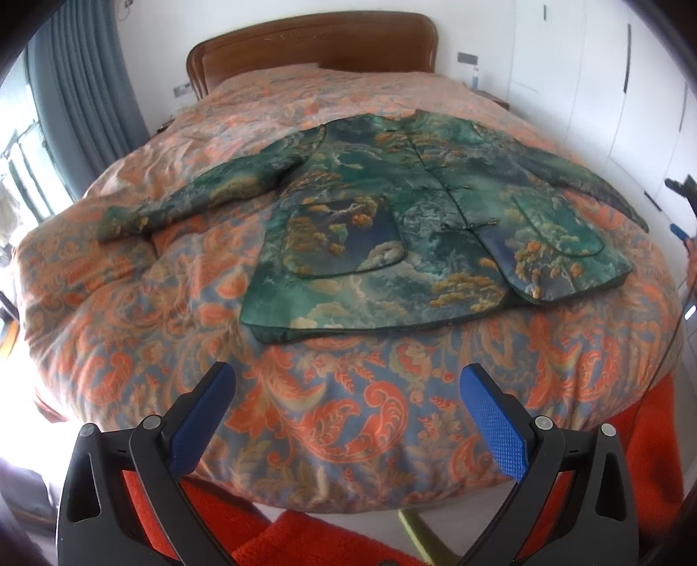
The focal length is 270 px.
Of point 319,72 and point 135,395, which one is farther from the camera?
Point 319,72
What depth would a depth sensor at the camera report for point 382,257?
272 millimeters
Work out how far point 502,214 is from the camera's viewpoint.
318 millimeters
Find the depth of point 167,480.
43 millimeters
